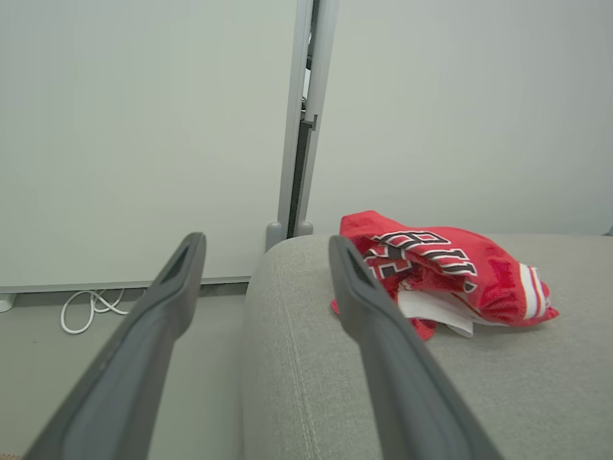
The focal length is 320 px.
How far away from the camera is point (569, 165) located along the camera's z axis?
916mm

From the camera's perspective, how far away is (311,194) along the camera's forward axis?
761 millimetres

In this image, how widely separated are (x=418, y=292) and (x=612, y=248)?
0.478 m

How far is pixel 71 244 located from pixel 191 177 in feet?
1.046

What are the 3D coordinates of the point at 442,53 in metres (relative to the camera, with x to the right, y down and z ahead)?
(0.282, -0.369, 0.673)

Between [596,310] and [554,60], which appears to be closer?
[596,310]

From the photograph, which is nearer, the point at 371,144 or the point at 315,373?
the point at 315,373

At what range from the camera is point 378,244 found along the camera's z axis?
1.020 ft

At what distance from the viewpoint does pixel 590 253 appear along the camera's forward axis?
0.532 metres

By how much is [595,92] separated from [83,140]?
1.197 metres

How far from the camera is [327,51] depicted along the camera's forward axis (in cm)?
61.4

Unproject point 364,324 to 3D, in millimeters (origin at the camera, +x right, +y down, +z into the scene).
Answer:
(14, 23, 78)

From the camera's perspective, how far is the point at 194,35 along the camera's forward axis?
0.538m

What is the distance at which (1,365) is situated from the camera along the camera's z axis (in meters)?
0.556

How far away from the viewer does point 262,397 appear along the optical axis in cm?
31.0

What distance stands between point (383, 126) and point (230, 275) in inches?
20.45

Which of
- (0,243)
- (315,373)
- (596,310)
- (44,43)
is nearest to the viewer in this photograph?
(315,373)

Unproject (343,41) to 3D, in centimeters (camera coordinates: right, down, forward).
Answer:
(7.1, -36.8, 61.2)

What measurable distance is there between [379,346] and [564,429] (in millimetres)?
274

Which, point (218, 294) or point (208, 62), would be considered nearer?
point (208, 62)

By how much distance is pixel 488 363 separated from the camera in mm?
288

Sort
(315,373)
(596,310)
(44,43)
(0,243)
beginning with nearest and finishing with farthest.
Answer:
(315,373) < (596,310) < (44,43) < (0,243)

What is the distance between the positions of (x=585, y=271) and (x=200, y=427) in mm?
654
